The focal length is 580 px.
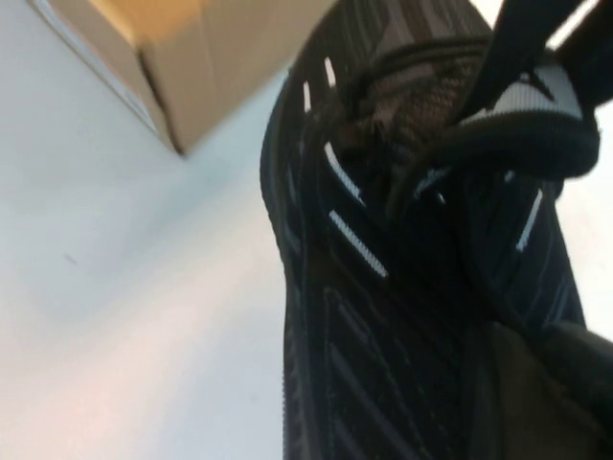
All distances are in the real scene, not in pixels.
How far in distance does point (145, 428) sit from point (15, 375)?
0.085 meters

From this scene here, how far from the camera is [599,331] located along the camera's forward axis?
380 millimetres

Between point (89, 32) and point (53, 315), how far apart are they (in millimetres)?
171

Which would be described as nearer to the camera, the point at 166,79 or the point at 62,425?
the point at 166,79

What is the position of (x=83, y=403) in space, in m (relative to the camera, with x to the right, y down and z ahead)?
(-0.133, 0.098, 0.355)

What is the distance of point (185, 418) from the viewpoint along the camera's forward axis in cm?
35.6

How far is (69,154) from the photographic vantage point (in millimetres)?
387

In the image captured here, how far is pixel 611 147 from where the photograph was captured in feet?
1.349

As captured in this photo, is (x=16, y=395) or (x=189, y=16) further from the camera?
(x=16, y=395)

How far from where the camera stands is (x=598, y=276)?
1.279 feet

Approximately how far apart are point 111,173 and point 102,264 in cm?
6.1

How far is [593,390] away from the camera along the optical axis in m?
0.086

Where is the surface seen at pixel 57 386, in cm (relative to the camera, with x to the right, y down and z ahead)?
(-14.9, 8.7, 35.6)

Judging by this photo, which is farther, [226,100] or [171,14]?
[226,100]

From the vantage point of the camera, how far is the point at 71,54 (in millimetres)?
400

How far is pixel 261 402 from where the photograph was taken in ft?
1.182

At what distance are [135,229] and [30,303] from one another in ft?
0.256

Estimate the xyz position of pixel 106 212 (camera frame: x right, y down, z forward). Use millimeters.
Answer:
(-128, -20, 380)

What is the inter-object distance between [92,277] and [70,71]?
0.469 feet

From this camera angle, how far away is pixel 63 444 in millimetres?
350

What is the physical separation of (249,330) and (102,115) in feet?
0.575
